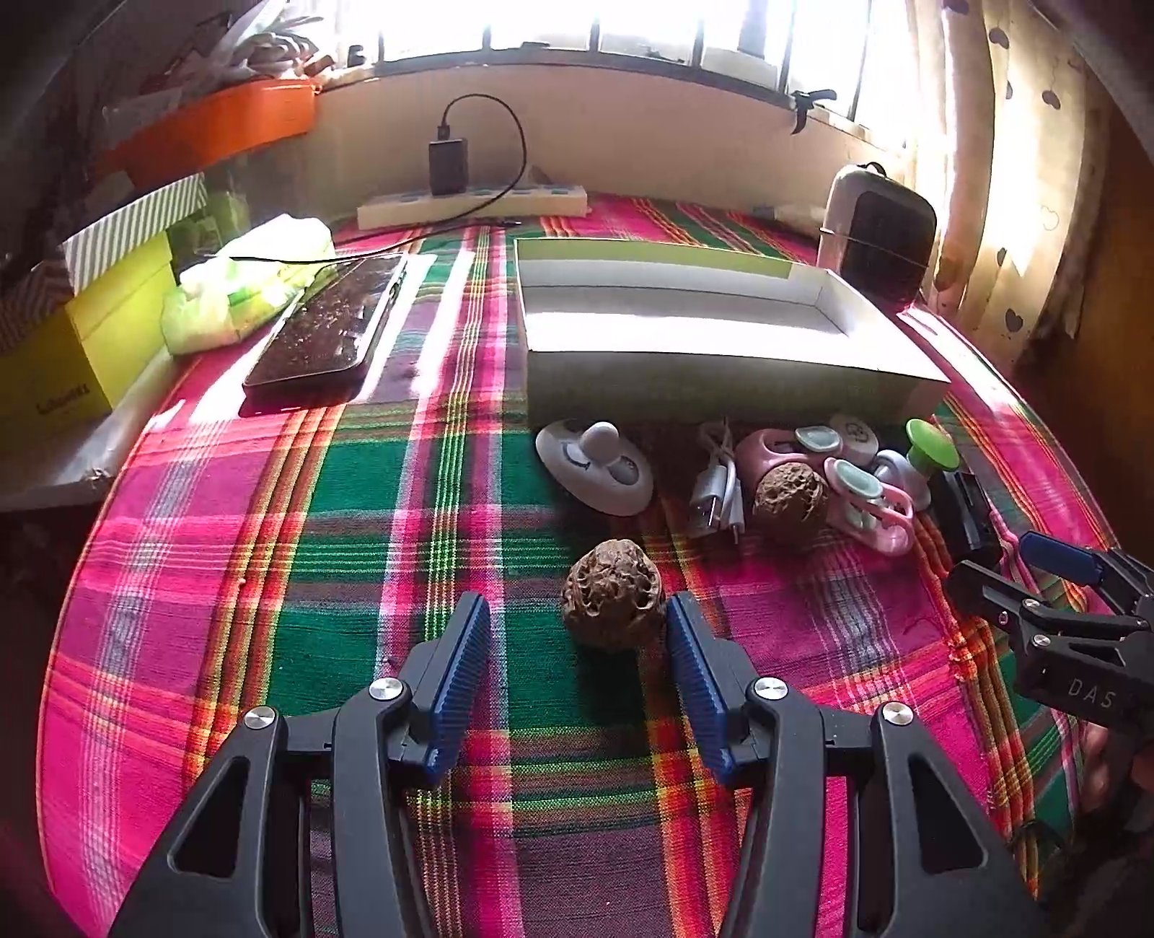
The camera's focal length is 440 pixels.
true width of the wrinkled brown walnut seen at [611, 594] ... 0.027 m
which farther the wrinkled brown walnut seen at [611, 594] or the box seen at [631, 330] ... the box
